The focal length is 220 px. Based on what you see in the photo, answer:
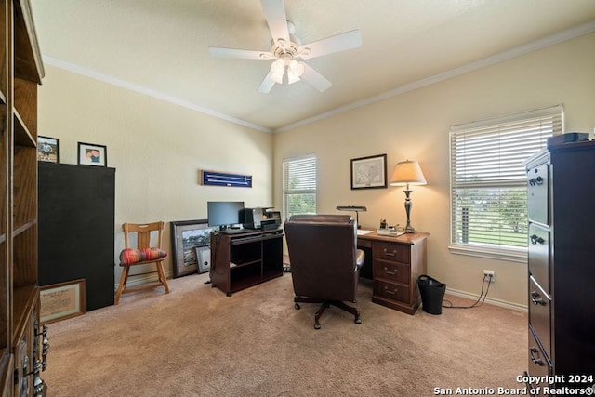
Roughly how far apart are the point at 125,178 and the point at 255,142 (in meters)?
2.25

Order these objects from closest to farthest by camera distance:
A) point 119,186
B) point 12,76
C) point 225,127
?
point 12,76 < point 119,186 < point 225,127

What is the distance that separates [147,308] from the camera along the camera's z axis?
2.36 metres

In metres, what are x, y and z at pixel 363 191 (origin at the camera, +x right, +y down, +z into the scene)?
(1.02, -0.10, 3.38)

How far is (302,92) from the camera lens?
3.11 metres

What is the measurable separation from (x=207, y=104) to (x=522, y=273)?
4.52 metres

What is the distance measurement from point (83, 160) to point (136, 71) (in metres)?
1.22

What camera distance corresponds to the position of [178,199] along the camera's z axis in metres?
3.39

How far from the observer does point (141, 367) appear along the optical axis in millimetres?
1537

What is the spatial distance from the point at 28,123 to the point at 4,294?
890 millimetres

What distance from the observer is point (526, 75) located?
219cm

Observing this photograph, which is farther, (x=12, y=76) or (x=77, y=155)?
(x=77, y=155)

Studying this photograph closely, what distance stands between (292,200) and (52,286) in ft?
11.0

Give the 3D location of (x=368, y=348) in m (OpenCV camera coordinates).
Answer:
(0.56, 1.17, 1.73)

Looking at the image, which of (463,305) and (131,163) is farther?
(131,163)

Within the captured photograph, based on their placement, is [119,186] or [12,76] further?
[119,186]

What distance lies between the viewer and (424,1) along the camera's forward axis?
168 centimetres

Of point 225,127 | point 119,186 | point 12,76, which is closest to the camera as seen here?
point 12,76

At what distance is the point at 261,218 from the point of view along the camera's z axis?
3.29 m

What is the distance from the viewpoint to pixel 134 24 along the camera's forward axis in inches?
75.8

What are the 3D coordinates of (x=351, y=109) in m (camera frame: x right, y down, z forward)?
(0.87, -1.42, 3.51)

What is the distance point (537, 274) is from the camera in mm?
1035

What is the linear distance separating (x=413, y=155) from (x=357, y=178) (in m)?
0.84
